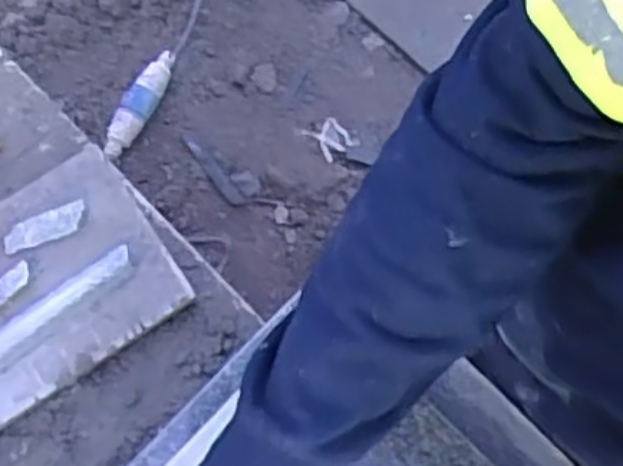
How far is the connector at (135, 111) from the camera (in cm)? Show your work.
Opposite edges: (170, 51), (105, 156)
Physical size ≈ 20.1 cm
Size in pixels = √((170 − 105)² + (156 − 51)²) = 123 px
Focal length ≈ 880 px
Depth = focal length × physical size ÷ size in pixels = 880 × 20.1 ÷ 123 = 143.8 cm
